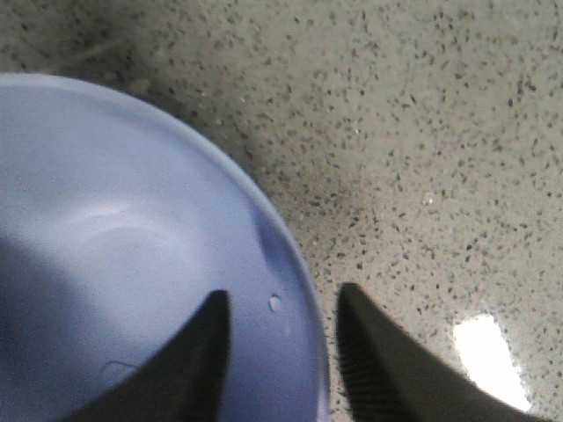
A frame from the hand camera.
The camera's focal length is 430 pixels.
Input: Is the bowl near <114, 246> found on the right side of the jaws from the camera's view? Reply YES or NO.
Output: NO
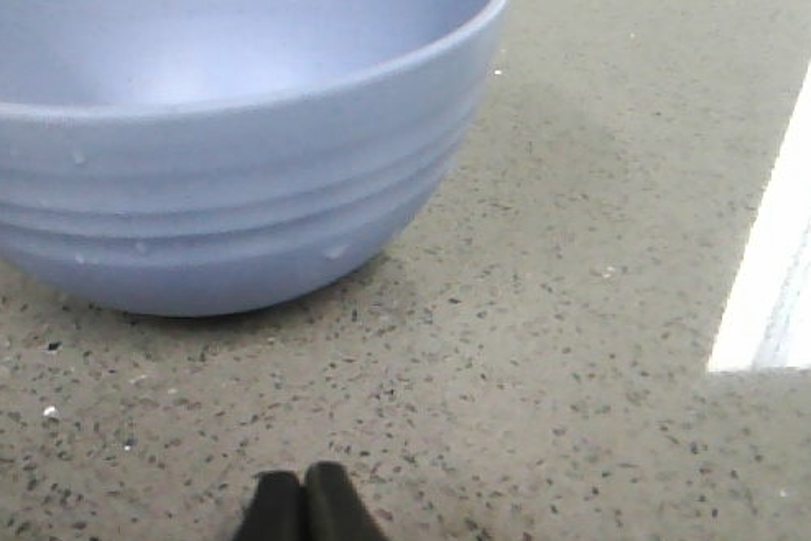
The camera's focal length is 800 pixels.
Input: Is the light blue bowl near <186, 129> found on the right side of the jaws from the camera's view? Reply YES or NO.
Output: NO
